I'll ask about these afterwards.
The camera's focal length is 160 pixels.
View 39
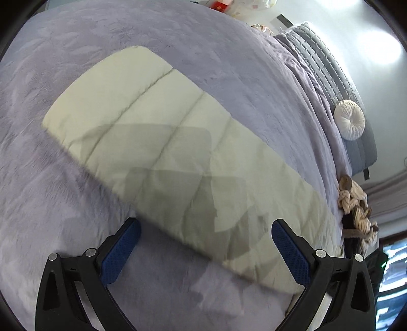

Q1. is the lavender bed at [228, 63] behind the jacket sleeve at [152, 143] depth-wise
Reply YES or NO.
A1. YES

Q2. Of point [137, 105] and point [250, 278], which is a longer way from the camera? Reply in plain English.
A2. Point [250, 278] is further.

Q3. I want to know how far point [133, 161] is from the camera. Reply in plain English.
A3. That's 9 cm.

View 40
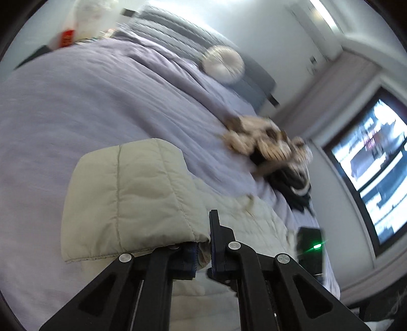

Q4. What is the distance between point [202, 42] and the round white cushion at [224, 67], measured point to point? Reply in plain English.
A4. Somewhere around 34 cm.

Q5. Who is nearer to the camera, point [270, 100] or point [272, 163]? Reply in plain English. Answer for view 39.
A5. Point [272, 163] is closest.

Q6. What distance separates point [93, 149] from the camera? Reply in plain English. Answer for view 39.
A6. Approximately 7 cm.

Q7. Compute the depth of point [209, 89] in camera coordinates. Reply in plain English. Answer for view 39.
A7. I'd estimate 15 cm.

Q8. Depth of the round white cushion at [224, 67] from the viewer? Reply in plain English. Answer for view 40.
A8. That's 116 cm.

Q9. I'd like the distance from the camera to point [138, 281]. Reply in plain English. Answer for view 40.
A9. It's 6 cm away.

